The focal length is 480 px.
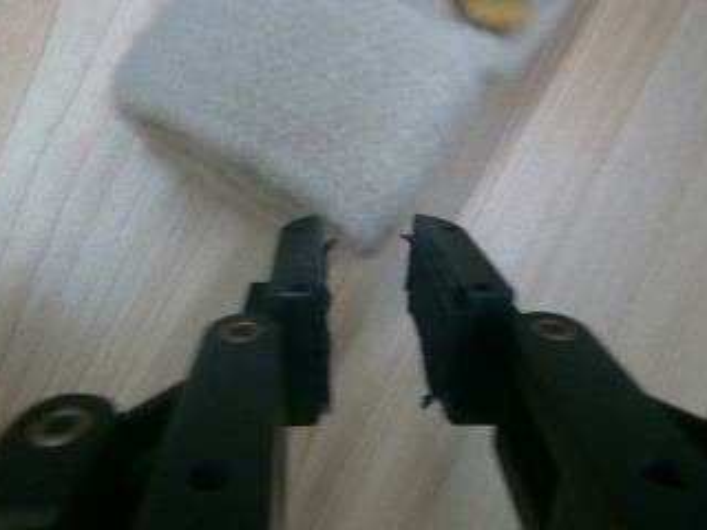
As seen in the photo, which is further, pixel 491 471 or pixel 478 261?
pixel 491 471

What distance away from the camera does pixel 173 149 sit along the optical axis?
0.411 feet

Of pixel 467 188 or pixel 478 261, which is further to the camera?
pixel 467 188

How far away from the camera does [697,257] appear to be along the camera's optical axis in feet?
0.48

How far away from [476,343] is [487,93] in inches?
3.66

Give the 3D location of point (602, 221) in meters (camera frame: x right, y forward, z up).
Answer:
(0.074, 0.145, 0.013)

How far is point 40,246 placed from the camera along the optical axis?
0.13 m

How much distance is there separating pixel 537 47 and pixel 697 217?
0.232 ft

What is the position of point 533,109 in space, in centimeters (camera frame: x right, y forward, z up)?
(5.4, 14.6, 4.7)

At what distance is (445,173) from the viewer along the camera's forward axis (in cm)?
14.1

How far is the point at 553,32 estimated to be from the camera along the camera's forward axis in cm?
14.9

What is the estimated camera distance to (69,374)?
0.12 metres

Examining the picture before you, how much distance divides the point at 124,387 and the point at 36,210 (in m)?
0.06

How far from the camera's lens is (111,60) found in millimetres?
133

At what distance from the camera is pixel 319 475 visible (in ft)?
0.42

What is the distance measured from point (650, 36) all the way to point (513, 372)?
0.14m

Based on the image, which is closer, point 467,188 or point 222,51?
point 222,51

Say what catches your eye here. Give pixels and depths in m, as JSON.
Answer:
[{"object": "fuzzy pale cloth", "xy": [310, 100], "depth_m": 0.116}, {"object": "wooden worktop", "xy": [641, 199], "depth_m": 0.147}]
